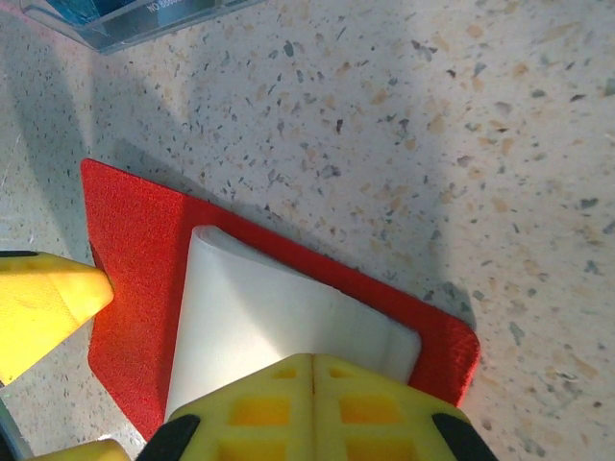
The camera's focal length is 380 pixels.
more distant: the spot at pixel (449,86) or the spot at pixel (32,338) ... spot at pixel (32,338)
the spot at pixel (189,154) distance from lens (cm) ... 13.6
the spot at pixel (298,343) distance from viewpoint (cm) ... 9.8
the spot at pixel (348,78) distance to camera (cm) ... 9.6
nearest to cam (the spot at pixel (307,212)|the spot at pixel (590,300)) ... spot at pixel (590,300)
